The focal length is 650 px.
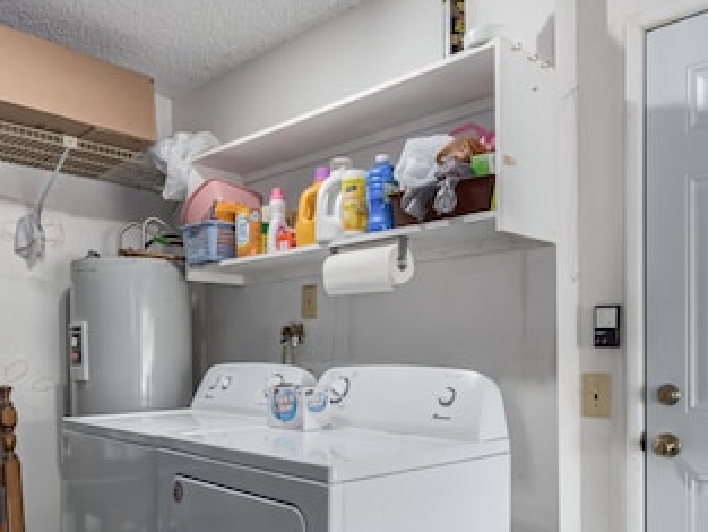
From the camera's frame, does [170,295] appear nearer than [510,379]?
No

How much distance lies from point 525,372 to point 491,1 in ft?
3.87

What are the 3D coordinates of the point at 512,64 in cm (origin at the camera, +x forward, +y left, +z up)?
(178, -42, 52)

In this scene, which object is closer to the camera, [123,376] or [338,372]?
[338,372]

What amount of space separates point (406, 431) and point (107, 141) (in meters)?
1.74

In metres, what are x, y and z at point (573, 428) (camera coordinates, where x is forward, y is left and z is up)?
(1.88, -0.66, -0.49)

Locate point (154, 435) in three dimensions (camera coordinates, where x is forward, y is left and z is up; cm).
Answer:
(181, 57, -49)

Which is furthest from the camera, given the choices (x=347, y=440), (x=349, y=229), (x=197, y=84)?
(x=197, y=84)

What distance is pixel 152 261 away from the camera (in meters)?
2.71

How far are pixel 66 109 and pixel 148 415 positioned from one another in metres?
1.17

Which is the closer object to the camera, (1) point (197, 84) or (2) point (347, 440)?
(2) point (347, 440)

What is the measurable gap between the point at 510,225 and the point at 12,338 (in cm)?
216

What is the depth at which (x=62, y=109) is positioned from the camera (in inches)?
96.7

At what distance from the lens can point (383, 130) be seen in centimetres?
237

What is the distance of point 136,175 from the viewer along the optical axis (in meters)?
3.04

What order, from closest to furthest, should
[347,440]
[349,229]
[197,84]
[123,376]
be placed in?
[347,440] → [349,229] → [123,376] → [197,84]

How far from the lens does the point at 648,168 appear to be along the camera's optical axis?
1906 mm

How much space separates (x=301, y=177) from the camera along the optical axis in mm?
2705

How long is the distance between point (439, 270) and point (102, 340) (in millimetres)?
1422

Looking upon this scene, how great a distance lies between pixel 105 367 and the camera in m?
2.61

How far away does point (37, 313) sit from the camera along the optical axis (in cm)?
281

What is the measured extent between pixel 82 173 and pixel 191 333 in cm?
87

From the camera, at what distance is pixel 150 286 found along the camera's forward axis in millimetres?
2699
